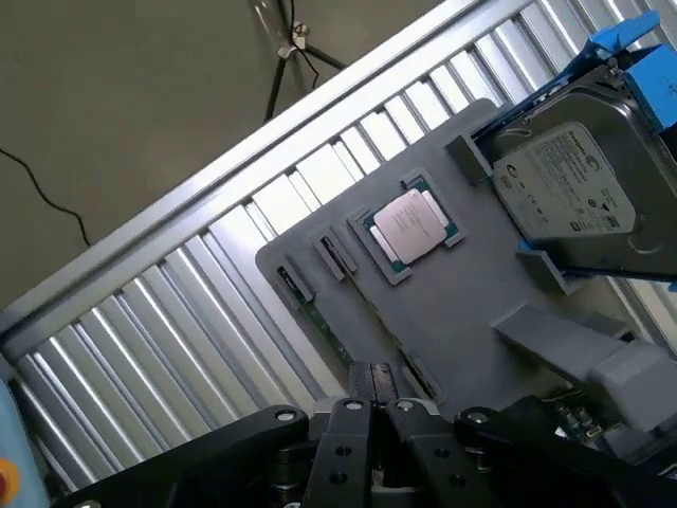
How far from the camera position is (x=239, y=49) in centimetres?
112.5

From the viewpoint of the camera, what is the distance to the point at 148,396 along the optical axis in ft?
1.040

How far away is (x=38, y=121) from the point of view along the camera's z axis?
114.3 centimetres

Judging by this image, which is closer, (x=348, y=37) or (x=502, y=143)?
(x=502, y=143)

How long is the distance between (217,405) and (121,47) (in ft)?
3.896

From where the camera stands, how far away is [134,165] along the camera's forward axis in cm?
113.9

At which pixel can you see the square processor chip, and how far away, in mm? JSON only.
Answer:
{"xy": [407, 225], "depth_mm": 289}

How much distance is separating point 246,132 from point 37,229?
64.7cm

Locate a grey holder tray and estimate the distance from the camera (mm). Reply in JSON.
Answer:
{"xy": [456, 318], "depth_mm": 307}

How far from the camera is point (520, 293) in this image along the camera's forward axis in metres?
0.306

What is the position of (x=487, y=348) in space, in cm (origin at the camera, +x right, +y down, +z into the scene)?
(11.1, 6.7, 30.8)

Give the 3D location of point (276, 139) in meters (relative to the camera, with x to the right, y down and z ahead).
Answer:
(-0.045, -0.089, 0.308)

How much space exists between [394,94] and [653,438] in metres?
0.331

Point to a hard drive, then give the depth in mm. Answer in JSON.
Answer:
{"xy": [566, 181], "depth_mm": 214}

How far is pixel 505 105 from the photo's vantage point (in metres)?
0.304

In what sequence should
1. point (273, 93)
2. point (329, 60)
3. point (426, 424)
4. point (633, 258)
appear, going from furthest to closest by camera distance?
point (273, 93) > point (329, 60) > point (633, 258) > point (426, 424)

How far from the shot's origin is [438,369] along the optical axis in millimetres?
309

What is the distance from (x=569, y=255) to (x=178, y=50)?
1.194 m

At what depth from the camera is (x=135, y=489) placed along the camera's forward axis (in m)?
0.073

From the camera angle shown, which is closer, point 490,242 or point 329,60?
point 490,242
